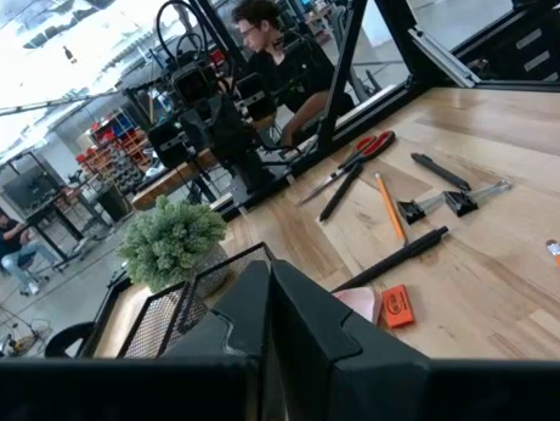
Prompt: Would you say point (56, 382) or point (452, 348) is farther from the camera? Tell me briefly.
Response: I think point (452, 348).

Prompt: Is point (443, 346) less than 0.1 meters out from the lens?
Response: nope

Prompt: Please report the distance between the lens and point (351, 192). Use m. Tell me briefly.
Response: That's 0.577 meters.

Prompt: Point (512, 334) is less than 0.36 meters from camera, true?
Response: yep

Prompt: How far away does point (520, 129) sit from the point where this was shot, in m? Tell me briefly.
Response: Roughly 0.473 meters from the viewpoint.

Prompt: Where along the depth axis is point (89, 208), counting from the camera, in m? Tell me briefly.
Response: It's roughly 4.872 meters from the lens.

